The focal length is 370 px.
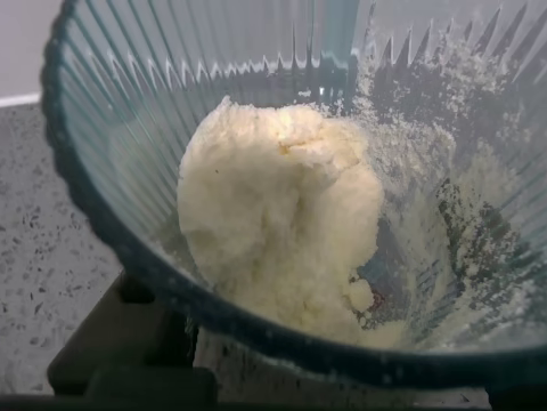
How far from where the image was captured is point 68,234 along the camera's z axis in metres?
0.162

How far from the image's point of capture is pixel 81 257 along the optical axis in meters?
0.156

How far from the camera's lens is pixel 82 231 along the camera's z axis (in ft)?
0.534

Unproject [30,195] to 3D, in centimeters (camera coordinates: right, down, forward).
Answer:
(-10.7, -0.4, 17.0)

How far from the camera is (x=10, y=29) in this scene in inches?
6.79

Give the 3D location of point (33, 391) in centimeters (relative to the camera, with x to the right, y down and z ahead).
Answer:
(-8.2, 6.3, 13.0)

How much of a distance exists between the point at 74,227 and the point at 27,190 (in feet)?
0.100

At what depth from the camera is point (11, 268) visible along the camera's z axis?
0.152 metres

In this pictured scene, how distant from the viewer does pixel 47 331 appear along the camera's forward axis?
140mm

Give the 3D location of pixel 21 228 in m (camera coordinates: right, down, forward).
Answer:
(-0.106, 0.010, 0.162)

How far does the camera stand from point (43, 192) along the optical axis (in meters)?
0.172

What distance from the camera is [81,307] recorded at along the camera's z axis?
0.146 meters

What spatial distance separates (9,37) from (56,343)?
0.137m

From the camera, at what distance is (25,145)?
0.185 m

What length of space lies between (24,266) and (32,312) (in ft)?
0.066
